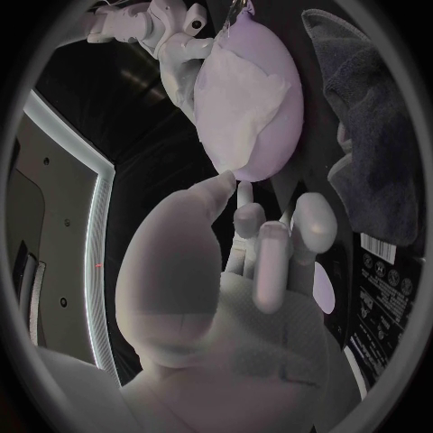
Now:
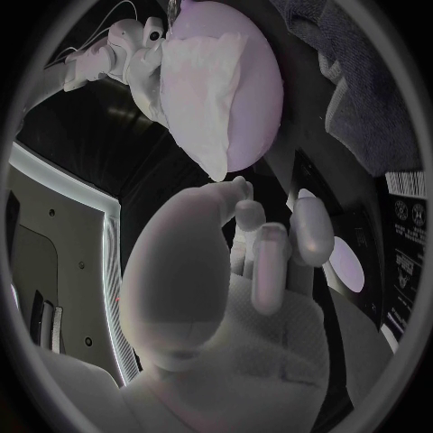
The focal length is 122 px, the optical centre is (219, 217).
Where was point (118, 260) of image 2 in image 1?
[104, 226]
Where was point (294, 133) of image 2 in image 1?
[301, 166]
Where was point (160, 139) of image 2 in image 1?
[167, 118]
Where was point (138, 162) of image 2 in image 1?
[141, 133]
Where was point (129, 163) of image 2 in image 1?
[132, 132]
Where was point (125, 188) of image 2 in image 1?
[123, 156]
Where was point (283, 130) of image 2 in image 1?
[292, 159]
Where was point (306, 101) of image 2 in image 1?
[318, 148]
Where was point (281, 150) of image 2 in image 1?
[286, 174]
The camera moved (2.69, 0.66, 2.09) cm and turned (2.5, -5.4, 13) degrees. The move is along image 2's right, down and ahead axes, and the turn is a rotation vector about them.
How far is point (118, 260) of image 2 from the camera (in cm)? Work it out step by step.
Same point in image 1: (104, 226)
Lens distortion: too large to triangulate
Depth by eye ~ 105.7 cm
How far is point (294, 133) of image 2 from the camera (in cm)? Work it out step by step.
Same point in image 1: (301, 166)
Lens distortion: too large to triangulate
Depth by eye ~ 15.0 cm
